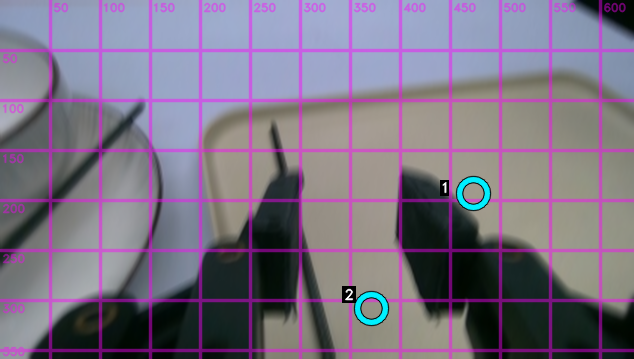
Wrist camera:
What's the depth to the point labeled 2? 6.2 inches or so.
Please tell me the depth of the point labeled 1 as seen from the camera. 8.5 inches.
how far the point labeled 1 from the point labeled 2 Straight line: 4.4 inches.
